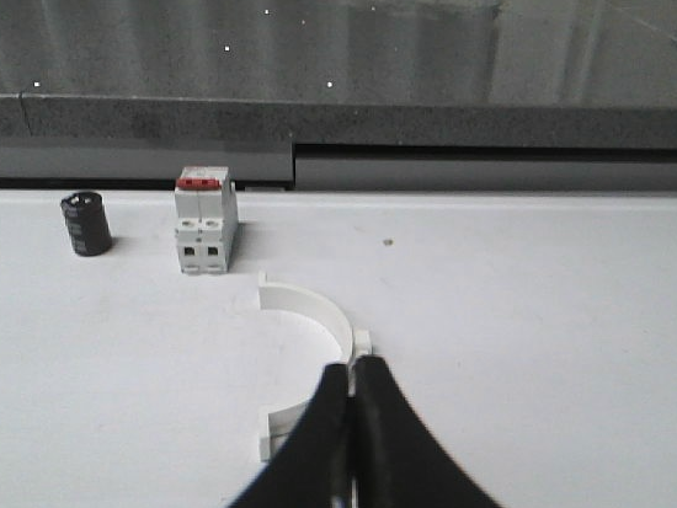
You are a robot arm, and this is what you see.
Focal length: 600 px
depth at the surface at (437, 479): 7 centimetres.
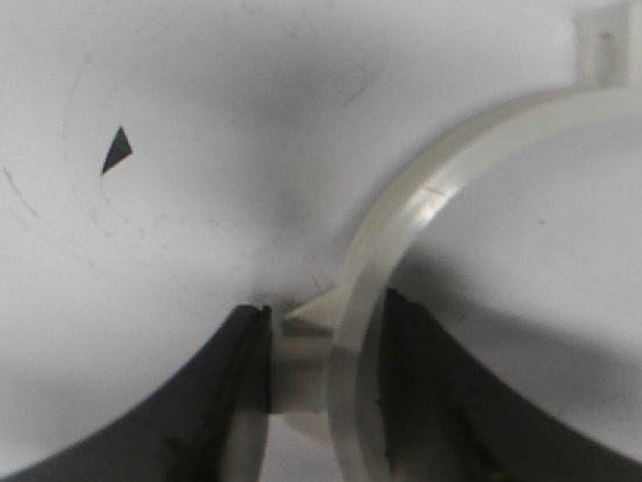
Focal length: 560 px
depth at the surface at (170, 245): 13 centimetres.
